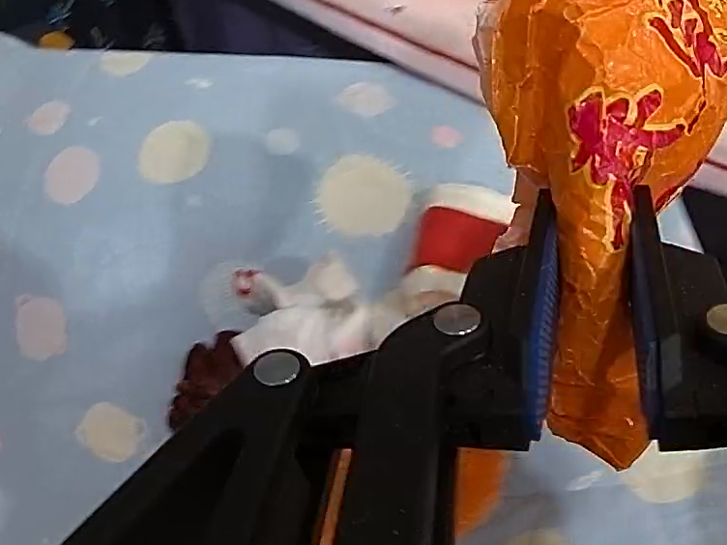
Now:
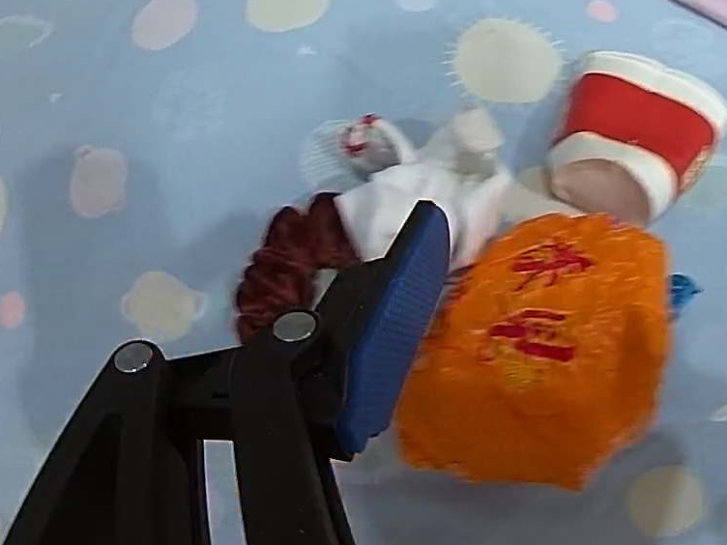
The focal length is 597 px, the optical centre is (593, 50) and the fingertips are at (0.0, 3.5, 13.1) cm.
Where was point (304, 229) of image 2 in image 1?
[213, 363]
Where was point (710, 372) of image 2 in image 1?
[559, 451]
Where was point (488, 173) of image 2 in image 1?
[350, 309]
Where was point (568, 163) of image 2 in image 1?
[418, 293]
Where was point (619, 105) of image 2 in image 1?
[457, 236]
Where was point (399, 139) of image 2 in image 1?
[275, 288]
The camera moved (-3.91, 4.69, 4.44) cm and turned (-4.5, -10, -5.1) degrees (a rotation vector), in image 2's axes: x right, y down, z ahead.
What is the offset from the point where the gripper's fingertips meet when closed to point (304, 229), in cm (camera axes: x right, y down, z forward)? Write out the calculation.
Same point in image 1: (213, 363)
Lens distortion: too large to triangulate
Estimated depth ≈ 21.9 cm
Right of the camera ≈ -12.0 cm
Down from the camera ≈ 7.4 cm
Offset = (right, down, depth) - fingertips = (-12.0, 7.4, 21.9) - (0.0, 3.5, 13.1) = (-12.0, 3.9, 8.8) cm
Between the fingers? no
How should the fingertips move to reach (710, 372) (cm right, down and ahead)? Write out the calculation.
Same point in image 1: (559, 451)
Lens distortion: too large to triangulate
Estimated depth ≈ 23.8 cm
Right of the camera ≈ 5.3 cm
Down from the camera ≈ 14.6 cm
Offset = (right, down, depth) - fingertips = (5.3, 14.6, 23.8) - (0.0, 3.5, 13.1) = (5.3, 11.1, 10.7) cm
Between the fingers? no
